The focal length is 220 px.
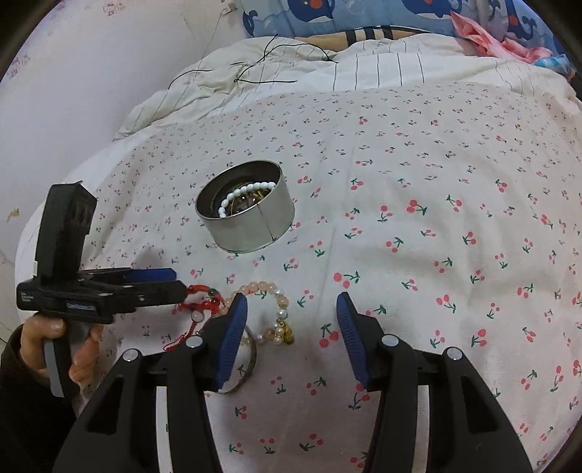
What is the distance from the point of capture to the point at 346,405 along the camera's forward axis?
0.337 feet

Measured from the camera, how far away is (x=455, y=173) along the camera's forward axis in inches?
6.59

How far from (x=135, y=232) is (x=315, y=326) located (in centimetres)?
34.5

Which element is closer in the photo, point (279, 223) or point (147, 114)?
point (279, 223)

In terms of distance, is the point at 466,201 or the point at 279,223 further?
the point at 279,223

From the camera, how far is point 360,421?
93 mm

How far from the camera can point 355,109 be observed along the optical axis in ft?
0.977

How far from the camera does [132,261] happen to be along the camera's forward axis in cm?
27.5

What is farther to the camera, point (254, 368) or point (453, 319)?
point (254, 368)

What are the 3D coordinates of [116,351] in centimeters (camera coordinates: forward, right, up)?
(16.3, -18.9, -11.5)

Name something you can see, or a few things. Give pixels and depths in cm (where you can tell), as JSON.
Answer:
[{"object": "thin metal bangle", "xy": [249, 369]}, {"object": "bedspread", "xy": [436, 218], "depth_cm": 14.7}, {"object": "rumpled striped duvet", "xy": [291, 73], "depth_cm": 55.0}, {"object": "wall", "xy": [73, 91]}]

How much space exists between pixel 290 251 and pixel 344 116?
9.95 inches

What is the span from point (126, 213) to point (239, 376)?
0.437 meters

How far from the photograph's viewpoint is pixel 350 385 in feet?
0.359

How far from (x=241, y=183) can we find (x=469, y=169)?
25.0cm

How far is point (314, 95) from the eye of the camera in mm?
418

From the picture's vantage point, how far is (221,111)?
56.3cm

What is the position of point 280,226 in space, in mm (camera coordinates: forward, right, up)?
(214, -11, 17)
